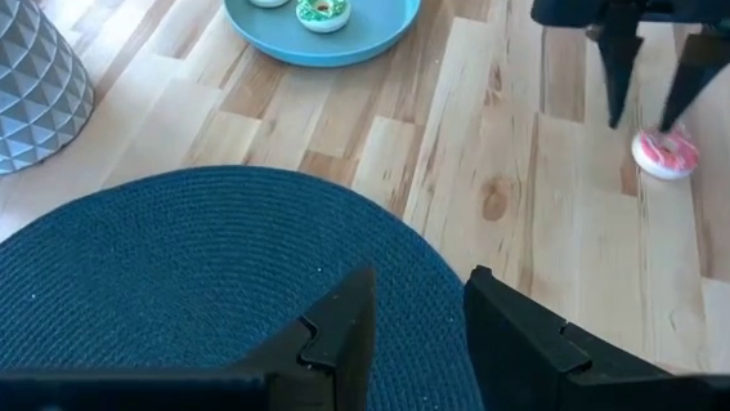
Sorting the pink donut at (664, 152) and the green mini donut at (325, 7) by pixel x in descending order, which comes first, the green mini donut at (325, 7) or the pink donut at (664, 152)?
The pink donut

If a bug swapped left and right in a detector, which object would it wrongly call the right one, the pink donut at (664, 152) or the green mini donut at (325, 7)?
The green mini donut

